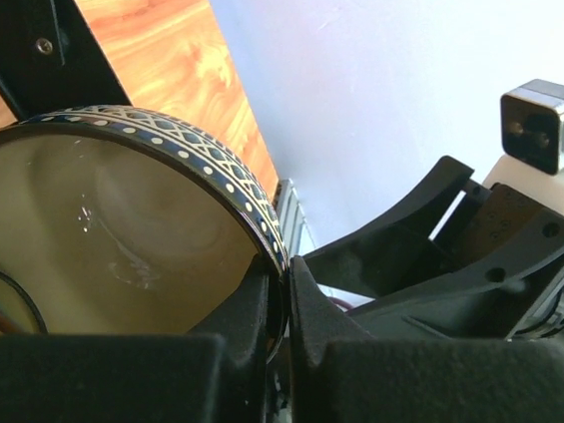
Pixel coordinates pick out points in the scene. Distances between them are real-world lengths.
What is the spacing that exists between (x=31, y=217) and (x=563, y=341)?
1.024ft

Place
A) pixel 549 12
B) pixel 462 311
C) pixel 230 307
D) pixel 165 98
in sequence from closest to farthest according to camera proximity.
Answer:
pixel 230 307
pixel 462 311
pixel 165 98
pixel 549 12

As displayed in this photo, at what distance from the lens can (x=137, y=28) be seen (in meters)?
0.322

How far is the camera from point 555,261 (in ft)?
0.653

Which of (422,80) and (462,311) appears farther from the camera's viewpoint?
(422,80)

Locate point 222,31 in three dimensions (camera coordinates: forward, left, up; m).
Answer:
(0.543, 0.076, 0.228)

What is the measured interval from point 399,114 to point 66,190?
20.16 inches

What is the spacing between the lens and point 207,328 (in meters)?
0.085

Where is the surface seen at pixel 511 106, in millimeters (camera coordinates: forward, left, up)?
(238, -128, 59)

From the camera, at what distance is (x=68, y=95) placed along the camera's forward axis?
16.9 cm

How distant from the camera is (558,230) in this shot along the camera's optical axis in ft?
0.659

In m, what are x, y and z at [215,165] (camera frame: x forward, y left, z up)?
(0.118, 0.018, 0.013)

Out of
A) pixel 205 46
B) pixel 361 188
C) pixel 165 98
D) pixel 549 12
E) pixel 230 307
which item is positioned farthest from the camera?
pixel 361 188

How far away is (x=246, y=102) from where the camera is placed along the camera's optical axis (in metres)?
0.532

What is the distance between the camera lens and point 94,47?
0.513 ft

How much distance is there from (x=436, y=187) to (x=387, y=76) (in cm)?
34.4

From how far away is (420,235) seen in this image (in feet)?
0.855

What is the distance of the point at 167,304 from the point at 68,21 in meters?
0.111

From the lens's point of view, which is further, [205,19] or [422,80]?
[422,80]

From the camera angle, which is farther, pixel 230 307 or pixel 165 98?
pixel 165 98

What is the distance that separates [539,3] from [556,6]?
2.0 cm

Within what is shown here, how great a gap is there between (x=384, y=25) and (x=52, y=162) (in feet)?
1.580

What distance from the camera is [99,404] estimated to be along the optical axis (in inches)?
1.22
